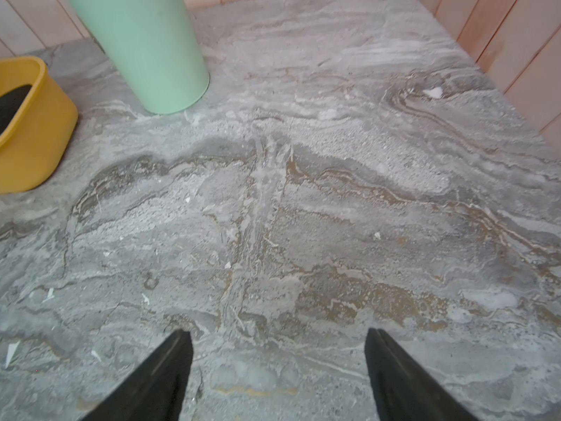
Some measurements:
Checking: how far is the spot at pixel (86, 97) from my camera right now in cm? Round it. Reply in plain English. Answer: Close to 36 centimeters.
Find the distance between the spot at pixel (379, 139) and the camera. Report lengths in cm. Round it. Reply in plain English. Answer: Estimated at 27 centimeters.
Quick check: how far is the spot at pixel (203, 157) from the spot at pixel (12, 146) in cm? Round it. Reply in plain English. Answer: Roughly 20 centimeters.
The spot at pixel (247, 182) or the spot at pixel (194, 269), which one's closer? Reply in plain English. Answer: the spot at pixel (194, 269)
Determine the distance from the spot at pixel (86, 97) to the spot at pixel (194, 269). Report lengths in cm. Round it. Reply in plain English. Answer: Looks like 33 centimeters.
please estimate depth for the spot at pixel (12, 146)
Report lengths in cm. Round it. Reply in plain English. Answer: I'd estimate 25 centimeters.
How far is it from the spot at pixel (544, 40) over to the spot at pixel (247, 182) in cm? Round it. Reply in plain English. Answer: Just about 39 centimeters.
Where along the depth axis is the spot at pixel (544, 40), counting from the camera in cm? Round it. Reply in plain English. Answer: Around 28 centimeters.
